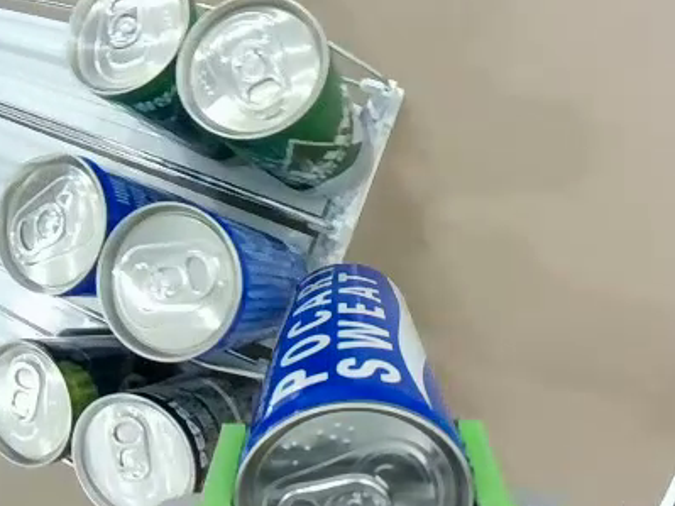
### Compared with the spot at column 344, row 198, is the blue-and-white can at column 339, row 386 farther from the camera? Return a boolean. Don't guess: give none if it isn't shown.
False

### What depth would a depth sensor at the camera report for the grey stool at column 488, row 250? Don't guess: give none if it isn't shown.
none

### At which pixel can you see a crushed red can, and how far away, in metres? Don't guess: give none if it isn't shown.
none

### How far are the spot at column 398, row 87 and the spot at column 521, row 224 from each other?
It comes to 0.101 metres.

